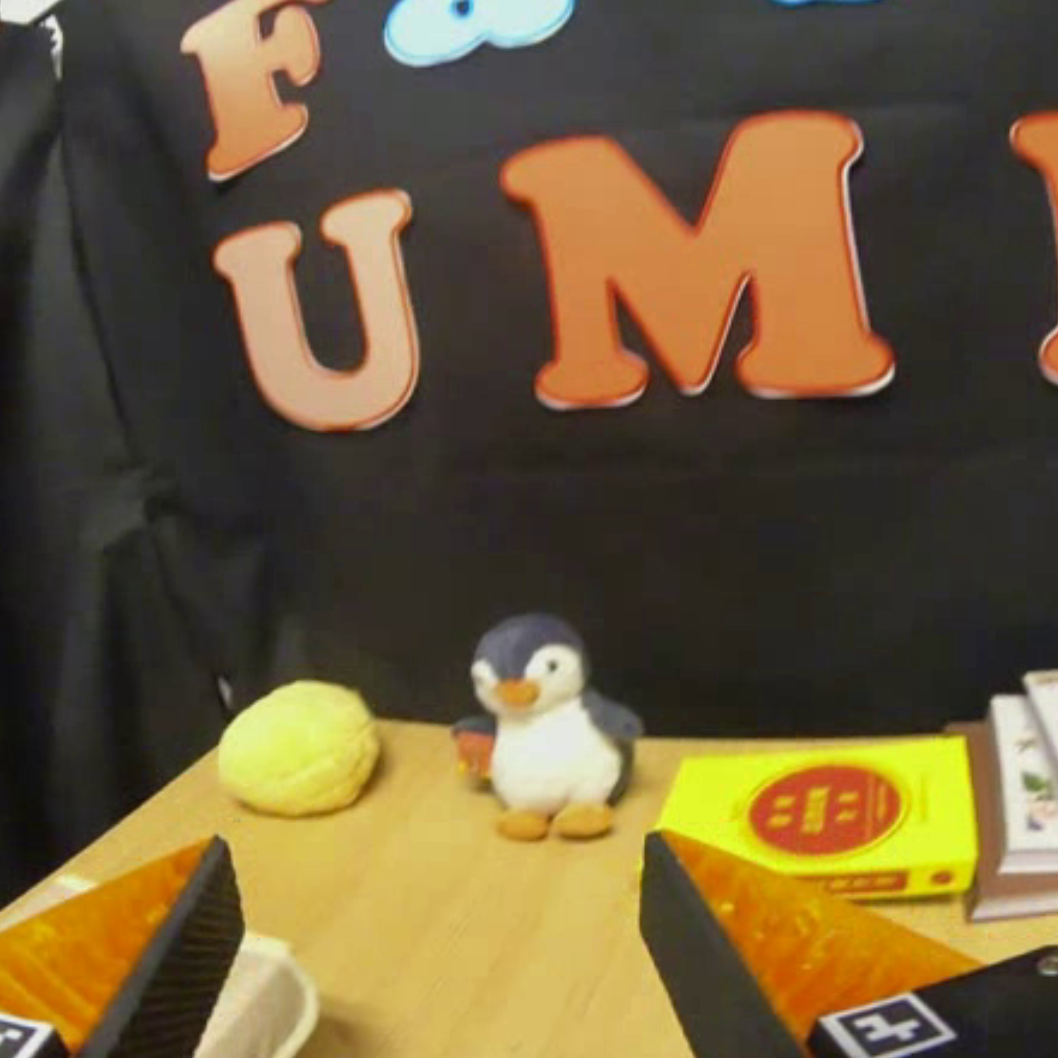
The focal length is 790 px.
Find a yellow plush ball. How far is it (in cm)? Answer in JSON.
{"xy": [296, 749], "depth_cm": 73.1}
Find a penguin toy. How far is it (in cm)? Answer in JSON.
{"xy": [547, 729], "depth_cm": 67.4}
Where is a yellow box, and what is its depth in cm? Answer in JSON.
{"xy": [825, 811], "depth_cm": 54.3}
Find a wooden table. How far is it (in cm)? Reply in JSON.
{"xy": [486, 941], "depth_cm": 54.3}
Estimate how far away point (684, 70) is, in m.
0.650
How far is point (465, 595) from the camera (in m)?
1.000
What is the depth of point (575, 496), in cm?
87.8
